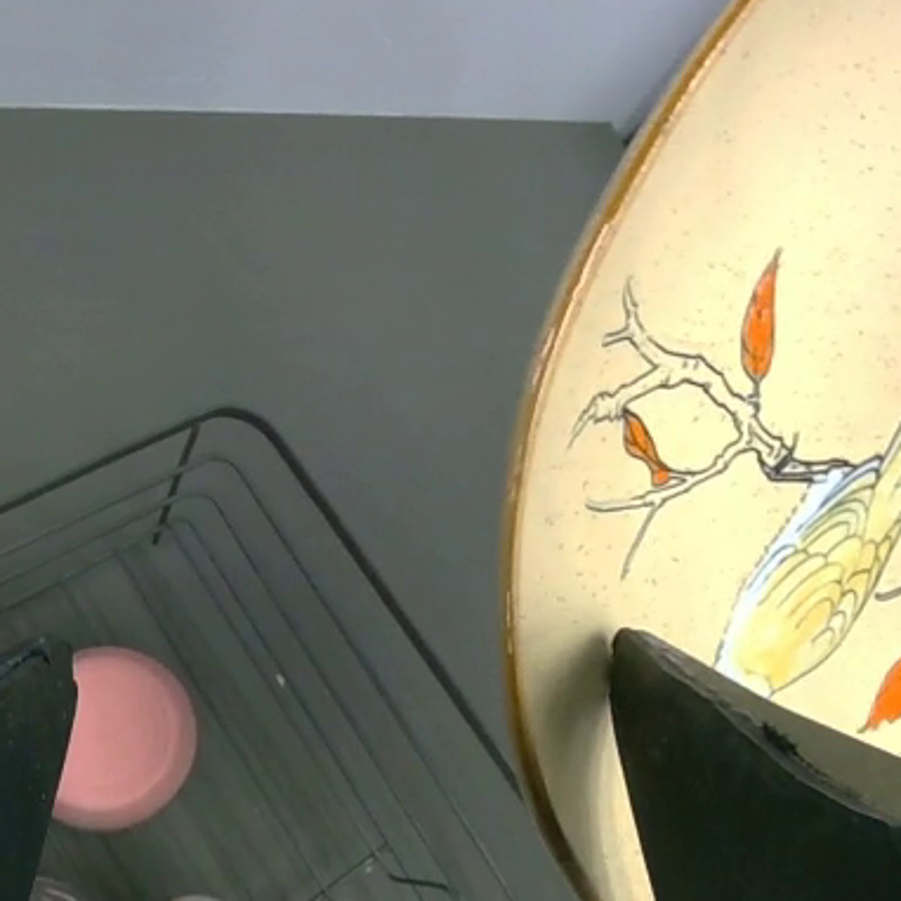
Is the dish rack at column 189, row 548 closer to the camera than the tan plate at column 814, row 317? Answer closer if so, farther if not. Format: JSON
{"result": "farther"}

In this photo, which way must the dish rack at column 189, row 548 travel vertically to reach the tan plate at column 814, row 317: up or down? Format: JSON
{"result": "up"}

Measured against the dish rack at column 189, row 548, does the tan plate at column 814, row 317 sit left or right in the frame? Format: JSON
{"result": "right"}

